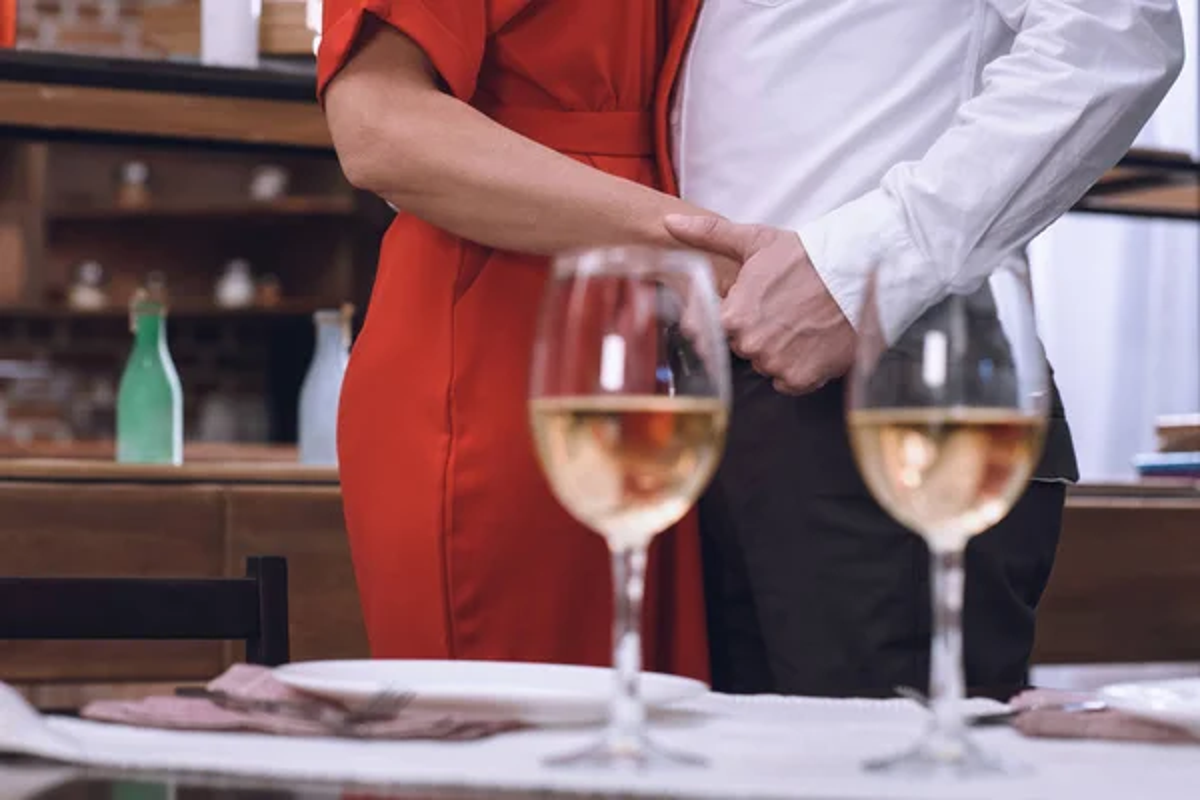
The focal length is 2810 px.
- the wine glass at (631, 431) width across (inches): 3.2
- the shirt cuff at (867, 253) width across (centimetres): 8.8
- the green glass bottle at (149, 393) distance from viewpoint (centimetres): 328.4
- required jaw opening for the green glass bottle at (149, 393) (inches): 3.0
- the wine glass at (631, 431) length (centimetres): 22.5
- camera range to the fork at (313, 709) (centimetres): 133.3
